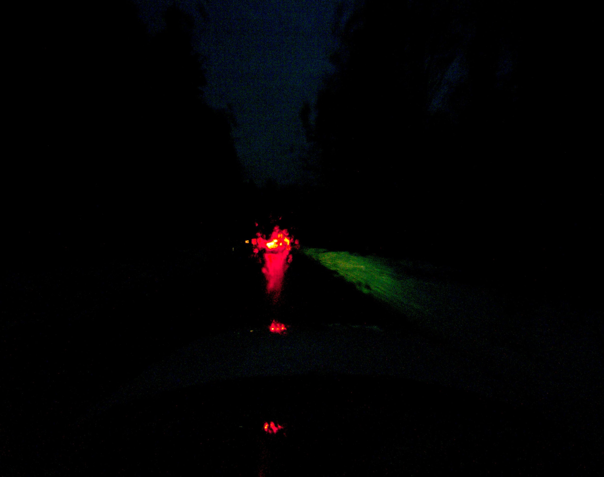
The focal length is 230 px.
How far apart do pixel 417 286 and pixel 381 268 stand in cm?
338

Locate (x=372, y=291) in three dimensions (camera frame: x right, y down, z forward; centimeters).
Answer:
(187, 152, 641)

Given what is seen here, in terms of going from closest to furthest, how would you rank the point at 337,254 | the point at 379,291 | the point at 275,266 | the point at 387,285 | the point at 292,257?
the point at 379,291 < the point at 387,285 < the point at 275,266 < the point at 337,254 < the point at 292,257

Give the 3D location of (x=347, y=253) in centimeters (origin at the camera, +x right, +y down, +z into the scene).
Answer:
(279, 109, 1536)

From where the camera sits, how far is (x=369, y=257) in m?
12.6

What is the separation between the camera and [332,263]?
12.7 meters

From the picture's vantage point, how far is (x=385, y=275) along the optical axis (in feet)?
26.6

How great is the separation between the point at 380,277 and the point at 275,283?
3.70m

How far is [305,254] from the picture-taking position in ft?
67.6

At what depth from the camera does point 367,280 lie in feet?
25.2

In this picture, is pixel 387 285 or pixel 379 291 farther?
pixel 387 285

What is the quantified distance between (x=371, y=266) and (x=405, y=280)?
3.52 m

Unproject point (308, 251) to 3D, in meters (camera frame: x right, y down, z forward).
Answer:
(0.25, 1.42, 21.99)

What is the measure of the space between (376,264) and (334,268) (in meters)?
2.00

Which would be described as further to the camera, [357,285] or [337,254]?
[337,254]

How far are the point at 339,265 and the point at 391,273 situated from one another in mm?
3426

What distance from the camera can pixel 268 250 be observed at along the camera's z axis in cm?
2617

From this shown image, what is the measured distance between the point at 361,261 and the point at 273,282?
5.92 metres

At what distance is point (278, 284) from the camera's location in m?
7.38

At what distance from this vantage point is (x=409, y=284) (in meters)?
6.50

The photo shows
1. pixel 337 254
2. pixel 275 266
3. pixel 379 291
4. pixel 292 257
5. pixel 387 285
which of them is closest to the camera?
pixel 379 291

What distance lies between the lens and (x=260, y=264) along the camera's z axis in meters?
13.4

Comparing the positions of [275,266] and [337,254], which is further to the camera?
[337,254]
